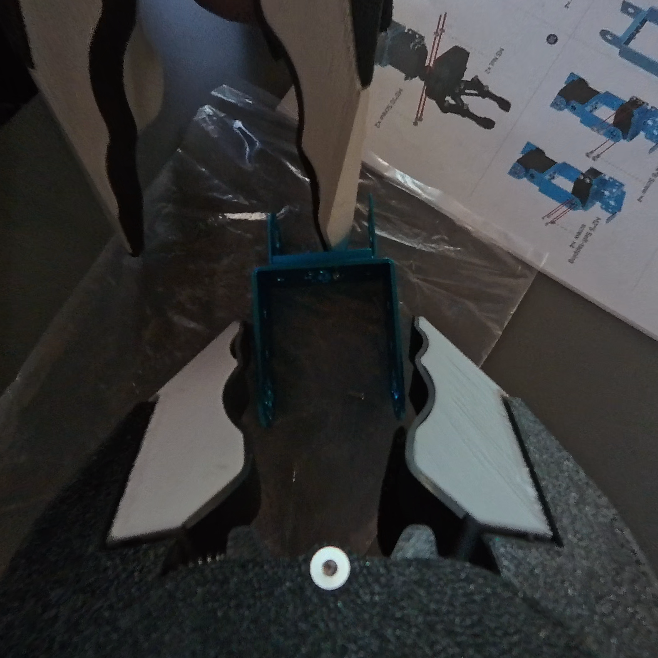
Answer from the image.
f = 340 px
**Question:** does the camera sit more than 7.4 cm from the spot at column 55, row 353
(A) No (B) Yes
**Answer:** B

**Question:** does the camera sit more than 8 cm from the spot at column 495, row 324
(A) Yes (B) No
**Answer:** A

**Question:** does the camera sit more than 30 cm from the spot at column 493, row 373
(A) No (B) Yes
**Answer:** A

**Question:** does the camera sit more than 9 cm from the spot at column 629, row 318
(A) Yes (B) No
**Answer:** A

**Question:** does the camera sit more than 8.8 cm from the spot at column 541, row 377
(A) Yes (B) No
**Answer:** A

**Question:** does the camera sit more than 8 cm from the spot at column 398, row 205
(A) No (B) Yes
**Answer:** B

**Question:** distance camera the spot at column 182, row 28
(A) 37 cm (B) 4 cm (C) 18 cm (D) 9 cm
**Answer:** C

